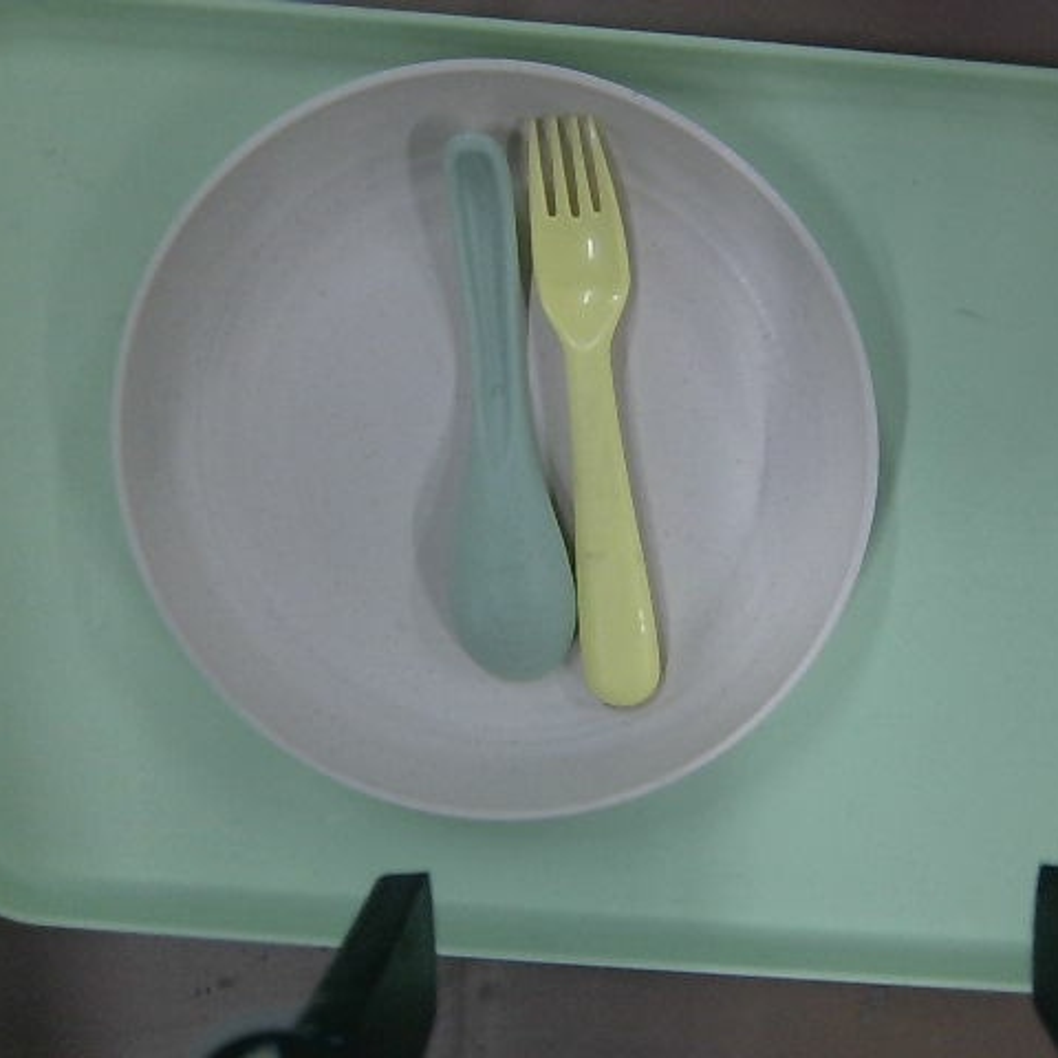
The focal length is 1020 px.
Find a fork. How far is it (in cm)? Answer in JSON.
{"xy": [576, 225], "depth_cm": 27.1}
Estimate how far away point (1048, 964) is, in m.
0.14
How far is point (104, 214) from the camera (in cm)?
27.6
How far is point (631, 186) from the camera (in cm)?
27.4
